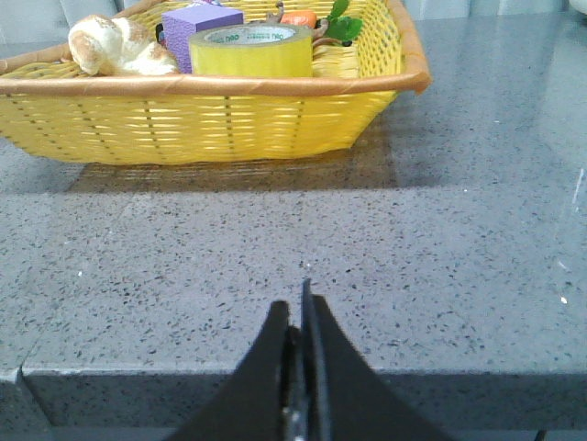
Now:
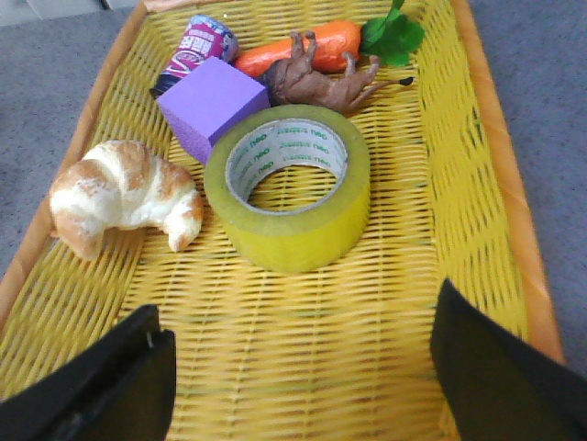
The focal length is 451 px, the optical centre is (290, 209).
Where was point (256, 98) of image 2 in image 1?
[234, 16]
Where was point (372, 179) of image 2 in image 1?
hidden
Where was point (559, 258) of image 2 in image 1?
[449, 107]
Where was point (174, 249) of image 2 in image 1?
hidden
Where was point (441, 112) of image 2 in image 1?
[367, 39]
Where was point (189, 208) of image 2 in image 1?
[171, 71]
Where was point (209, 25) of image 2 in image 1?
out of view
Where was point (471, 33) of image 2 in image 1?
out of view
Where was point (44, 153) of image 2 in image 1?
hidden
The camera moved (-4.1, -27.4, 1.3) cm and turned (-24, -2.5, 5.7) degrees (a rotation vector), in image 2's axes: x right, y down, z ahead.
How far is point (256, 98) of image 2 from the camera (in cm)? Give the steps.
Same point in image 1: (234, 16)
Lens distortion: small
With the camera's turn undone = (234, 16) rotated by (24, 2.5, -5.7) degrees = (201, -265)
Disparity in y = -265 - 98 = -363 px
Pixels from centre = -265 - 209 = -474 px
Depth = (focal length * move down - pixels from centre * move ahead) / disparity = (451 * (-27.4) - (-474) * 1.3) / (-363) = (-12357.4 - (-616.2)) / (-363) = -11741.2 / (-363) = 32.3 cm
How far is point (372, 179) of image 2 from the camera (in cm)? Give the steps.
Same point in image 1: hidden, so can't triangulate
Depth by eye ≈ 33.7 cm
